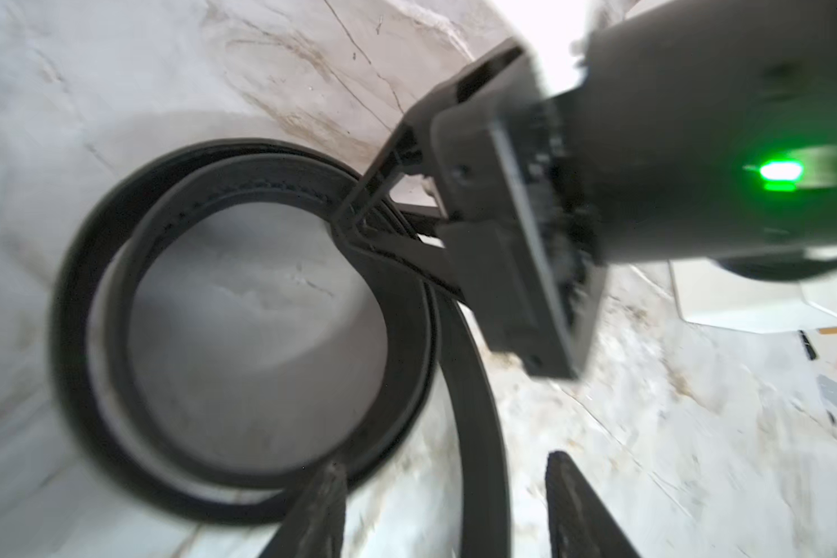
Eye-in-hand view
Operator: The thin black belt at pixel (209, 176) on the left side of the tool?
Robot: yes
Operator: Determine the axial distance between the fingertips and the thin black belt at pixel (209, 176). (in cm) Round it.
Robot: around 7 centimeters
